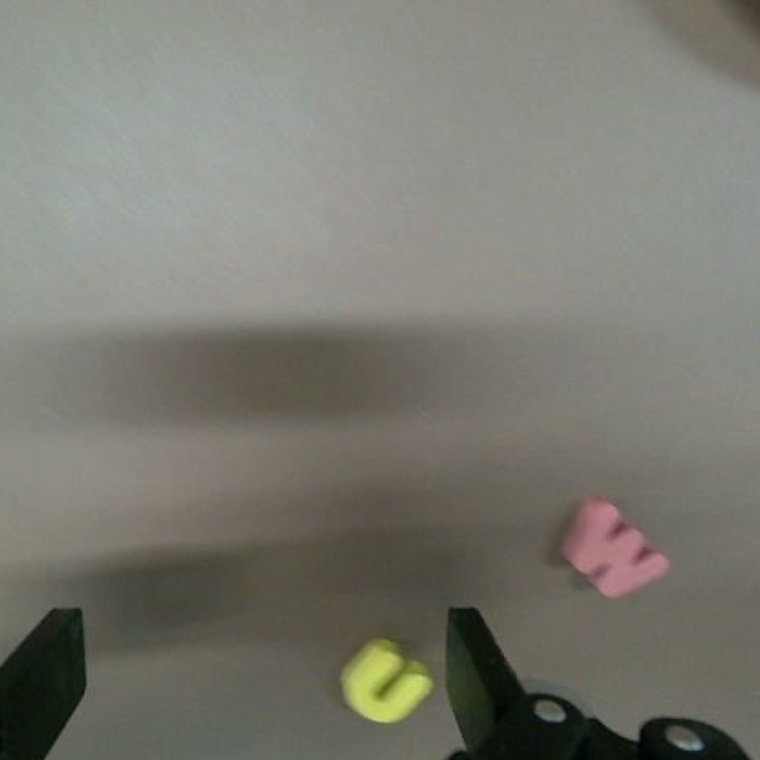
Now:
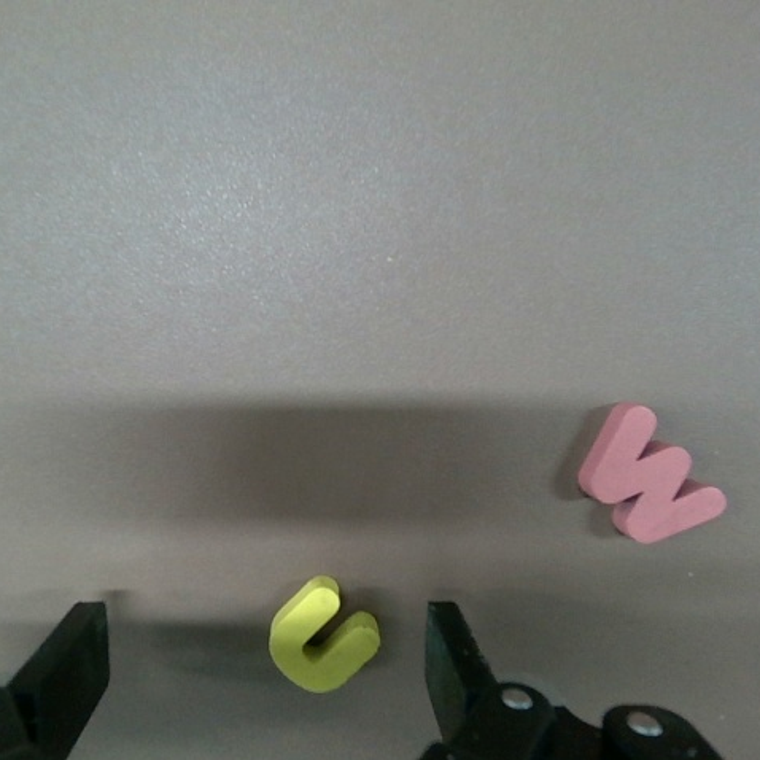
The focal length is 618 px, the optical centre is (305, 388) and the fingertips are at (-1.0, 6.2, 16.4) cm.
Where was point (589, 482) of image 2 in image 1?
[571, 558]
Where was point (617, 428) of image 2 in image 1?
[590, 521]
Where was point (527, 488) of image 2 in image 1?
[524, 558]
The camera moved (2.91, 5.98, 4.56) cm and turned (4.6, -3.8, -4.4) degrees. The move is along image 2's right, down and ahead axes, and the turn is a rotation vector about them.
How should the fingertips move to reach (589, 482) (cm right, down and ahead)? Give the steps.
Same point in image 1: (571, 558)
Lens distortion: small
Corrected for the turn = (571, 558) rotated by (-4.6, 3.8, 4.4) degrees = (613, 642)
Parallax in y = 642 - 482 = 160 px
Pixels from centre = 642 - 388 = 254 px
Depth = (focal length × move down - pixels from centre × move ahead) / parallax = (618 × 5.98 - 254 × 4.56) / 160 = (3695.64 - 1158.24) / 160 = 2537.4 / 160 = 15.9 cm
Right of the camera = (x - centre x) × depth / focal length = (589 - 305) × 15.9 / 618 = 7.3 cm
Down from the camera = (y - centre y) × depth / focal length = (482 - 388) × 15.9 / 618 = 2.4 cm
Offset = (right, down, depth) - fingertips = (7.3, 2.4, 15.9) - (-1.0, 6.2, 16.4) = (8.3, -3.8, -0.5) cm
Between the fingers? no
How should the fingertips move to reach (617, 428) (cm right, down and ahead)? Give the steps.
Same point in image 1: (590, 521)
Lens distortion: small
Corrected for the turn = (590, 521) rotated by (-4.6, 3.8, 4.4) degrees = (635, 604)
Parallax in y = 604 - 428 = 176 px
Pixels from centre = 604 - 388 = 216 px
Depth = (focal length × move down - pixels from centre × move ahead) / parallax = (618 × 5.98 - 216 × 4.56) / 176 = (3695.64 - 984.96) / 176 = 2710.68 / 176 = 15.4 cm
Right of the camera = (x - centre x) × depth / focal length = (617 - 305) × 15.4 / 618 = 7.8 cm
Down from the camera = (y - centre y) × depth / focal length = (428 - 388) × 15.4 / 618 = 1.0 cm
Offset = (right, down, depth) - fingertips = (7.8, 1.0, 15.4) - (-1.0, 6.2, 16.4) = (8.8, -5.2, -1.0) cm
Between the fingers? no
